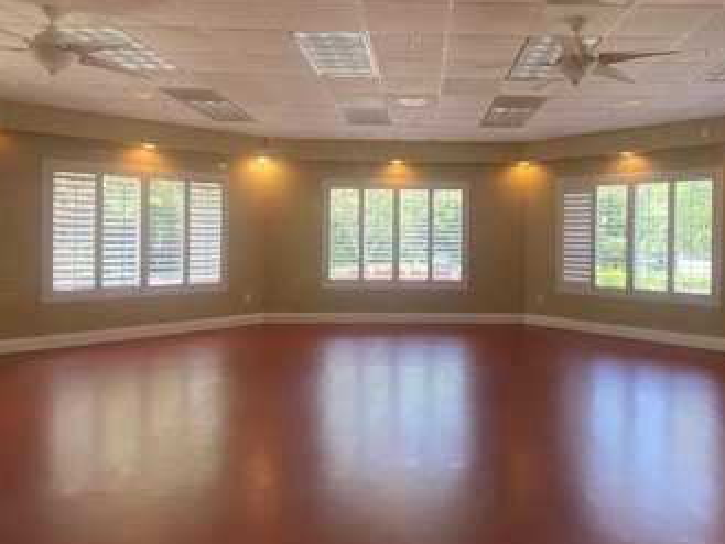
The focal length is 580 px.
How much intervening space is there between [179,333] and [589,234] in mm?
6167

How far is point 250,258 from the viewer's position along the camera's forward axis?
9566 millimetres

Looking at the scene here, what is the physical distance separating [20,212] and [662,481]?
24.4 ft

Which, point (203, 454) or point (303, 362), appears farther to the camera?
point (303, 362)

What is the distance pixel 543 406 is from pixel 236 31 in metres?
3.88

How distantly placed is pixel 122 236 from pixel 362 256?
344cm

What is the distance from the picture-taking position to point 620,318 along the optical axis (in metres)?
8.10

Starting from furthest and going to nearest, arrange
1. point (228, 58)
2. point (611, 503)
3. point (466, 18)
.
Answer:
point (228, 58) → point (466, 18) → point (611, 503)

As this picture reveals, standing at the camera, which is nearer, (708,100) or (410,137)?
(708,100)

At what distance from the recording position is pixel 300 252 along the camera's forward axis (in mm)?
9632

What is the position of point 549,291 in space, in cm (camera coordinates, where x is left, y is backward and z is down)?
(-304, -904, 30)

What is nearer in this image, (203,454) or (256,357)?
(203,454)

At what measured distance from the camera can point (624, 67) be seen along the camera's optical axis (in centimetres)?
478

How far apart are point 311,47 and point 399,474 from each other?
3.29m

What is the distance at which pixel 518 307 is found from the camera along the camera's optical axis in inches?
371

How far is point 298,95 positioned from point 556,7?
3.38 meters

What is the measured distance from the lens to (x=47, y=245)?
775 centimetres

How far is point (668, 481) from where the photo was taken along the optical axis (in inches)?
132

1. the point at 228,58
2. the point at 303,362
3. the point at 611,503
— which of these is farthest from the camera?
the point at 303,362

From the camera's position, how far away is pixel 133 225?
333 inches

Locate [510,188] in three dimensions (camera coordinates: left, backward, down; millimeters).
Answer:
(-2471, -9286, -1391)

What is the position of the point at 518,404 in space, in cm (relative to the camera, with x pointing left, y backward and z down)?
(-140, -502, 114)

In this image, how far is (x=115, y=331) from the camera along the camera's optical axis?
329 inches
